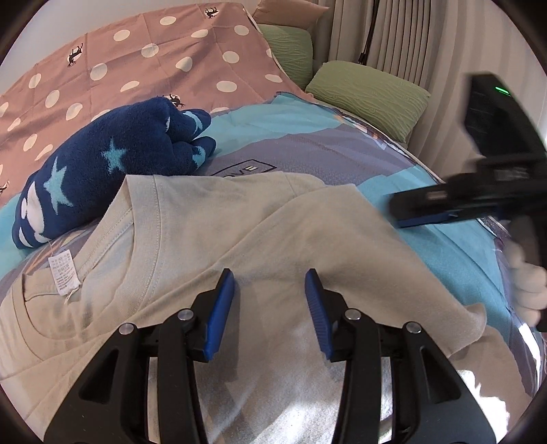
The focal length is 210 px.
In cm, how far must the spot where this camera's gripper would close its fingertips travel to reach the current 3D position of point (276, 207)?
5.0

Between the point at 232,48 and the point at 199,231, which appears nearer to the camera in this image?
the point at 199,231

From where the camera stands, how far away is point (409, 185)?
0.251 metres

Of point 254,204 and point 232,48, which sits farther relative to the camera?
point 232,48

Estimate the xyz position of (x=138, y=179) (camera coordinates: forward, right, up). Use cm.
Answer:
(12.6, -9.4, 3.1)

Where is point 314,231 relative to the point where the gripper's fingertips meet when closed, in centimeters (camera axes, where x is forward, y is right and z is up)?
(0.4, 2.9, 2.9)

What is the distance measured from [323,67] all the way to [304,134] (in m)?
0.810

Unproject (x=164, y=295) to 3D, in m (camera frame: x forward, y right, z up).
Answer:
(0.100, -0.058, -0.040)

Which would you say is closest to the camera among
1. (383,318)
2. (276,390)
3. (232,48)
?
(276,390)

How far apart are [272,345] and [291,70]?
42.20 inches

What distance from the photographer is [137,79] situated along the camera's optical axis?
1.477 feet

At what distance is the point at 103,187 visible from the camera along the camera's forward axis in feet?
0.433

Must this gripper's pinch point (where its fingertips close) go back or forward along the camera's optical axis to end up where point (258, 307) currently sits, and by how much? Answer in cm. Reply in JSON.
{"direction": "back", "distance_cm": 2.5}

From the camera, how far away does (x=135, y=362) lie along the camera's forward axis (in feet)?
0.161

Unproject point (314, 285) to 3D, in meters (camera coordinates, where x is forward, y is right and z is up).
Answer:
(0.100, 0.021, -0.031)

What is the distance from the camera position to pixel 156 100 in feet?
0.434

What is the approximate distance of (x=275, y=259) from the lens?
0.125 m

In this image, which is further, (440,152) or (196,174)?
(440,152)

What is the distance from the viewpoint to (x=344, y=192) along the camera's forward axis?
164 millimetres

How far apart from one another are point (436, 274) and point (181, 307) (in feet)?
0.609

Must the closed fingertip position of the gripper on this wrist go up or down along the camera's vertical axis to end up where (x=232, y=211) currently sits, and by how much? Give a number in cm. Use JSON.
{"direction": "up", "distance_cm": 4.2}

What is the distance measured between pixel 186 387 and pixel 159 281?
0.077 m

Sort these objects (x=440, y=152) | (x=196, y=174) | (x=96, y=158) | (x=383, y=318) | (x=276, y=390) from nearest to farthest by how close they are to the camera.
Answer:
(x=276, y=390) < (x=383, y=318) < (x=96, y=158) < (x=196, y=174) < (x=440, y=152)

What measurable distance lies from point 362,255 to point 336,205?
4.6cm

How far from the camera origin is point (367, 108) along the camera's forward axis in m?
0.663

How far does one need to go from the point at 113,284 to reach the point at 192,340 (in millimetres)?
79

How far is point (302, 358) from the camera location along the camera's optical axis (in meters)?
0.085
